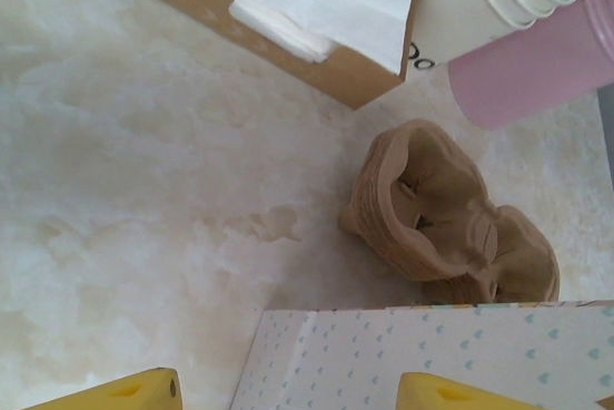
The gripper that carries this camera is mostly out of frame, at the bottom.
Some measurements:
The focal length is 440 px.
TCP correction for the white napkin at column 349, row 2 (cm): right by 4.6, then up by 8.3
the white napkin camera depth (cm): 33.4
